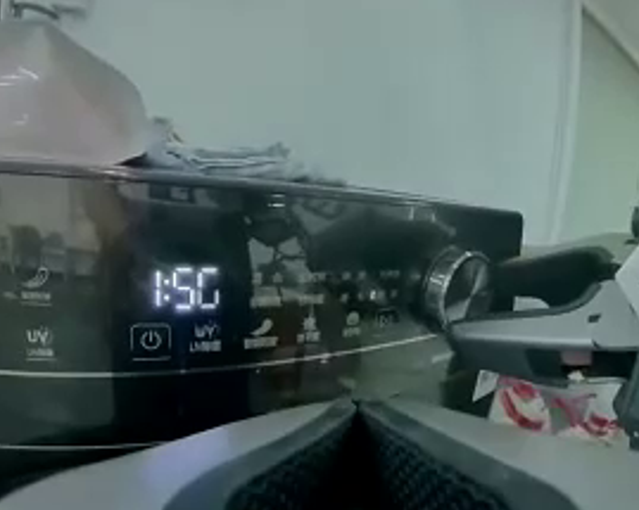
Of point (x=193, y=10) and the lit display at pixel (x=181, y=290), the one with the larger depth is point (x=193, y=10).
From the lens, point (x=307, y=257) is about 0.190m away.
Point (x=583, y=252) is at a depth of 0.191m.
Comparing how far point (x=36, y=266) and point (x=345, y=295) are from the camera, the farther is point (x=345, y=295).
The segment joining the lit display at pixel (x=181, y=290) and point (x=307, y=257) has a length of 0.066m.
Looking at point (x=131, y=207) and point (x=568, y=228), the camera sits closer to point (x=131, y=207).
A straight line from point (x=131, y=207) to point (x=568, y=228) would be 2.326m long.
